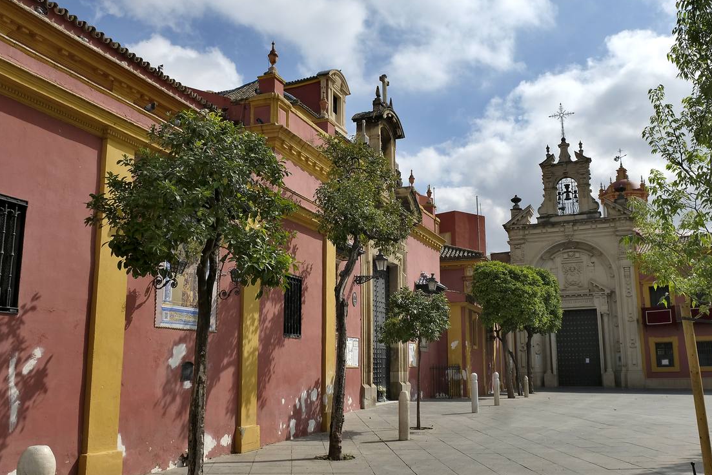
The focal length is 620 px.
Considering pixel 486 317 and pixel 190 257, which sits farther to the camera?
pixel 486 317

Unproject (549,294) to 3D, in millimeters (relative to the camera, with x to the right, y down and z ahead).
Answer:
(8124, 2395, 25726)

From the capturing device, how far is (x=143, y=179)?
655 centimetres

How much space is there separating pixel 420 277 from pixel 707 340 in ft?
55.2

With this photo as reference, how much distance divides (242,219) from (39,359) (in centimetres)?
273

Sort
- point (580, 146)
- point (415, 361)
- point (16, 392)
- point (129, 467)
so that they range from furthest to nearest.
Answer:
point (580, 146) > point (415, 361) > point (129, 467) > point (16, 392)

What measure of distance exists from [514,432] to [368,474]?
5.36m

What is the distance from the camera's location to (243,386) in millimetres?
10704

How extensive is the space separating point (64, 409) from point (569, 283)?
30.1m

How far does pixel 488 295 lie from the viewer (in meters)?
23.0

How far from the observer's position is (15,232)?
277 inches

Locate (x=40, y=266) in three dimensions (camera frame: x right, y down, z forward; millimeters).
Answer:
(-3584, 327, 7211)

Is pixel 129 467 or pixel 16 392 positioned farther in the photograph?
pixel 129 467

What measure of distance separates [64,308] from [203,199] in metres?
2.39

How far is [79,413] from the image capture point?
24.7 ft

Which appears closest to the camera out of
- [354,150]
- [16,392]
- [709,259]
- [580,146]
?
[709,259]

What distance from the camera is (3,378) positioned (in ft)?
21.8

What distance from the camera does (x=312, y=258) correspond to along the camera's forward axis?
13.6 metres

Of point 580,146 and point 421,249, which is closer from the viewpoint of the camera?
point 421,249

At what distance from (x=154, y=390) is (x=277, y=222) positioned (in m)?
3.12

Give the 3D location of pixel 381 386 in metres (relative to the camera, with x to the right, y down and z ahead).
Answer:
(0.78, 4.59, 19.02)

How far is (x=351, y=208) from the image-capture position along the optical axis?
1094 cm

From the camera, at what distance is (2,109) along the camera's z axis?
6983 mm
